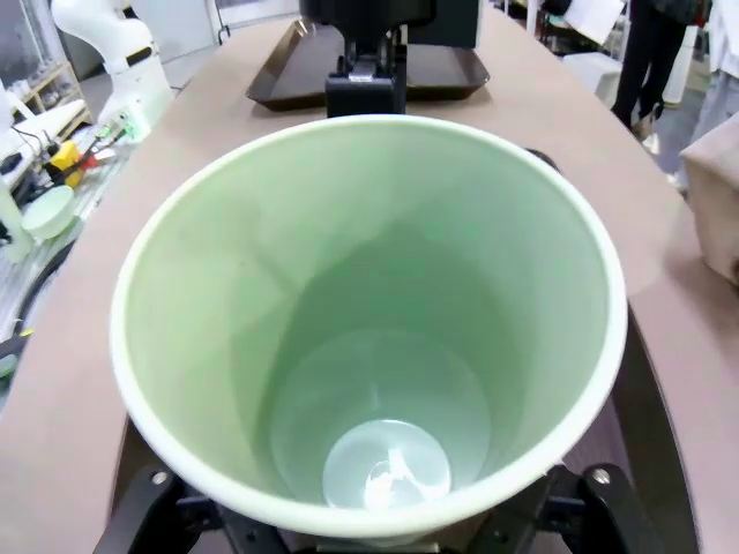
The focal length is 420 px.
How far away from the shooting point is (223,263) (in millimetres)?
110

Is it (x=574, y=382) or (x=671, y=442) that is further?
(x=671, y=442)

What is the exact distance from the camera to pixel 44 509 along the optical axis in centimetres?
17.9

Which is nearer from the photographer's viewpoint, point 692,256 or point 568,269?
point 568,269

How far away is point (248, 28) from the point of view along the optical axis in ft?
2.497

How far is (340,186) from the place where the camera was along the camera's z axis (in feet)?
0.403

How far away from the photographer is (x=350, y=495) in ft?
0.523

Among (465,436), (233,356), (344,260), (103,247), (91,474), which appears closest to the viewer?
(233,356)

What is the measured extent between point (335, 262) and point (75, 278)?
302 millimetres

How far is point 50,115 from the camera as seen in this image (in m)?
0.875

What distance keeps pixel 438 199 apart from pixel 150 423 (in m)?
0.096

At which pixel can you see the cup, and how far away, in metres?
(370, 324), 0.158 metres

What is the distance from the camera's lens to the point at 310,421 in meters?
0.161

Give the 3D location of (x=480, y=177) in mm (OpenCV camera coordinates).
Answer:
(29, -30, 111)

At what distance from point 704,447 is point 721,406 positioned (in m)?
0.033

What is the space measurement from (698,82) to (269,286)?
4277mm

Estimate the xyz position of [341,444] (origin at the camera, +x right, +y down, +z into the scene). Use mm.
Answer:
(-14, 69, 173)

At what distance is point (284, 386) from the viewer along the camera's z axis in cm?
14.7
